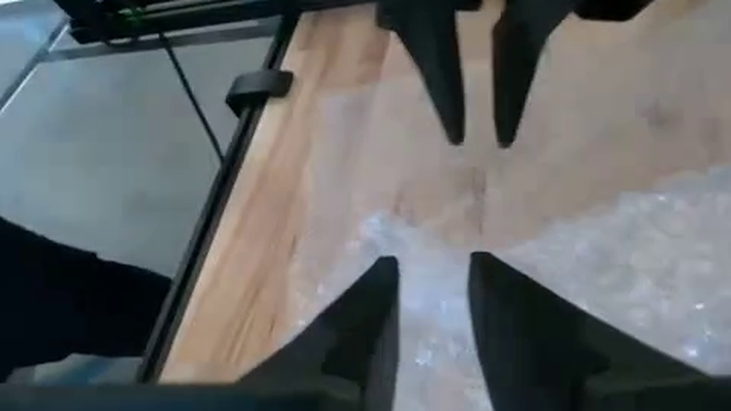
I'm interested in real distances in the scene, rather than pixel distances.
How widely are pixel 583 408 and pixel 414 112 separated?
31.4 cm

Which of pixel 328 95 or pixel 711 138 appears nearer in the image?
pixel 711 138

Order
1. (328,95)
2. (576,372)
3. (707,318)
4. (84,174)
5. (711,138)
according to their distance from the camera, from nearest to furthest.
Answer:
(576,372) → (707,318) → (711,138) → (328,95) → (84,174)

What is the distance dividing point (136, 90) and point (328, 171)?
1.649 meters

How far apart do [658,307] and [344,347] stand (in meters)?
0.229

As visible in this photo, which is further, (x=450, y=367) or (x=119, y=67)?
(x=119, y=67)

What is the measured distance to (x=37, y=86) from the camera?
1985 mm

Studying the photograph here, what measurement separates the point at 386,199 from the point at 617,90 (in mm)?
167

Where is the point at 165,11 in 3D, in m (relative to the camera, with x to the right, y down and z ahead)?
(-0.212, -0.207, 0.532)

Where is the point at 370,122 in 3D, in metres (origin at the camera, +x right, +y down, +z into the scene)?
(0.004, -0.061, 0.367)

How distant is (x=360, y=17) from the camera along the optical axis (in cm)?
44.2

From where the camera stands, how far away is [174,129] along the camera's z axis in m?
1.574

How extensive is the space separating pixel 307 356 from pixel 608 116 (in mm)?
302

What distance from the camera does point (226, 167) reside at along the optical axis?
1.272ft

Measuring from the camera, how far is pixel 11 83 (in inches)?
78.73

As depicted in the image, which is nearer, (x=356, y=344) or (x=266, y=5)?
(x=356, y=344)

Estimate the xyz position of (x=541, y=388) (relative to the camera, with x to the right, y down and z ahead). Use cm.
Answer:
(2.5, 2.6, 7.0)

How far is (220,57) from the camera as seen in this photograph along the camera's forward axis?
49.1cm

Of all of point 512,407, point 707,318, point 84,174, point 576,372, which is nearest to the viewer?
point 576,372

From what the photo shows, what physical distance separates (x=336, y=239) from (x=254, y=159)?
109 mm

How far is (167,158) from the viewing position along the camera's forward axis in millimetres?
1506

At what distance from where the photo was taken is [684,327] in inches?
9.01

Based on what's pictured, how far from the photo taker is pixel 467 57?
1.222 ft
